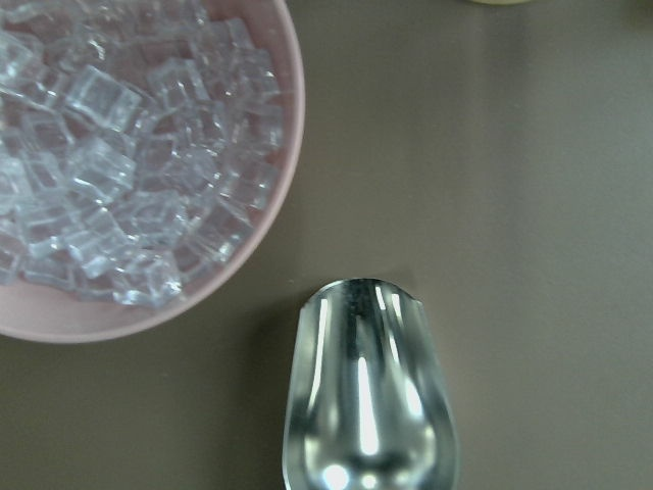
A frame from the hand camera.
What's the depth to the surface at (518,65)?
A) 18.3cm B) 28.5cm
B) 28.5cm

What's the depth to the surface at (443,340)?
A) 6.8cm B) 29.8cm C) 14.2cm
B) 29.8cm

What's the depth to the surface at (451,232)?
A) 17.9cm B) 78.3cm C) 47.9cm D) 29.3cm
D) 29.3cm

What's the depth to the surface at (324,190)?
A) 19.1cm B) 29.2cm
B) 29.2cm

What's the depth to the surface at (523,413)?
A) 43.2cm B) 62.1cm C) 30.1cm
C) 30.1cm

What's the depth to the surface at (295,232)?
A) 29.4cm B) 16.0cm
A) 29.4cm

